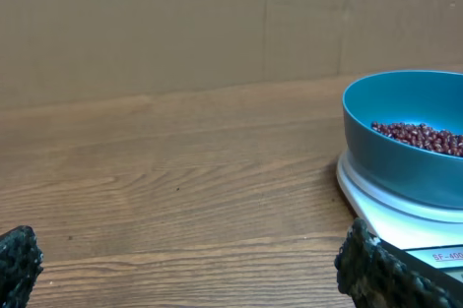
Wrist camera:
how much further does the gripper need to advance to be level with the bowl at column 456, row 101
~24.3 cm
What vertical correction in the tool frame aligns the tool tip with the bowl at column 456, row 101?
4.6 cm down
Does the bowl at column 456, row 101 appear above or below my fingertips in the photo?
above
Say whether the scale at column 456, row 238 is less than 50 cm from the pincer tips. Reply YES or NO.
YES
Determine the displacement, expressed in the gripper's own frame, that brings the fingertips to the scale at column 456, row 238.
21.1 cm to the right, 11.8 cm down, 12.2 cm forward
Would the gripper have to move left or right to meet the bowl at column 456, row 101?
right
